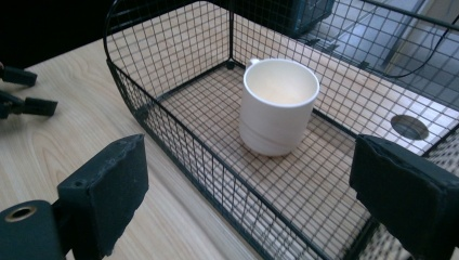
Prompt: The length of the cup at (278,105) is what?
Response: around 11.4 cm

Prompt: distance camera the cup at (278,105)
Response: around 22.6 cm

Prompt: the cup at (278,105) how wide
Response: around 7.2 cm

